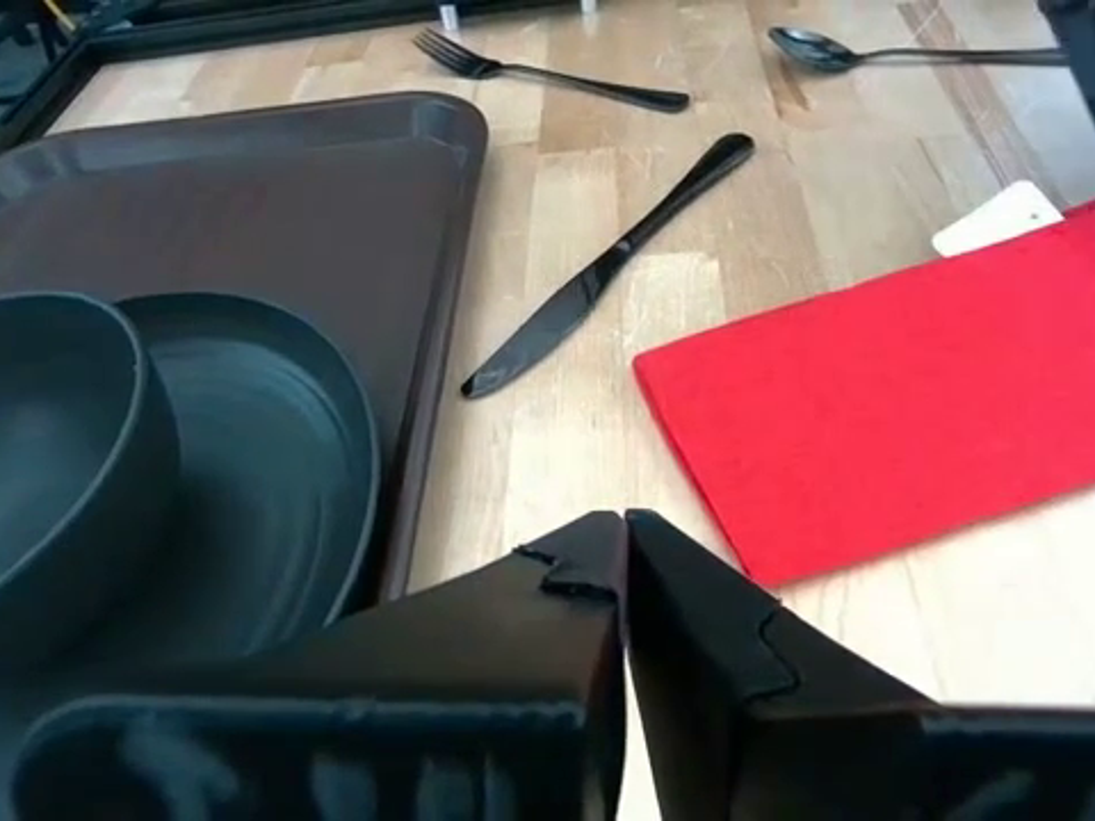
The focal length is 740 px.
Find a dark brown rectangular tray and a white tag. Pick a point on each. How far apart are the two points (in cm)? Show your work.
Dark brown rectangular tray: at (290, 206), depth: about 43.7 cm
White tag: at (1020, 208), depth: about 34.2 cm
Difference across the image: about 37.2 cm
Depth difference = 43.7 - 34.2 = 9.5 cm
Distance = sqrt(difference across the image^2 + depth difference^2) = sqrt(37.2^2 + 9.5^2) = 38.4 cm
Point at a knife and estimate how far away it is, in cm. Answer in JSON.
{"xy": [560, 315], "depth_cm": 34.7}
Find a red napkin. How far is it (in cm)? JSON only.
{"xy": [941, 395], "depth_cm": 28.9}
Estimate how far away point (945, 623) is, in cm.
23.7
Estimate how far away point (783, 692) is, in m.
0.058
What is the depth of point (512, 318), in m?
0.354
